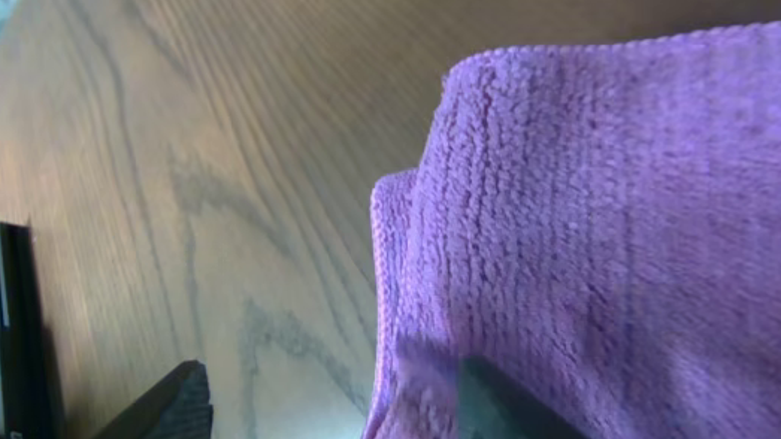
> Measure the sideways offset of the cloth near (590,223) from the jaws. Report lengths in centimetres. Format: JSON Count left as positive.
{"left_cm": -5.8}
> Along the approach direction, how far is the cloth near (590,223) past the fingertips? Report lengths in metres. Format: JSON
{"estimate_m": 0.023}
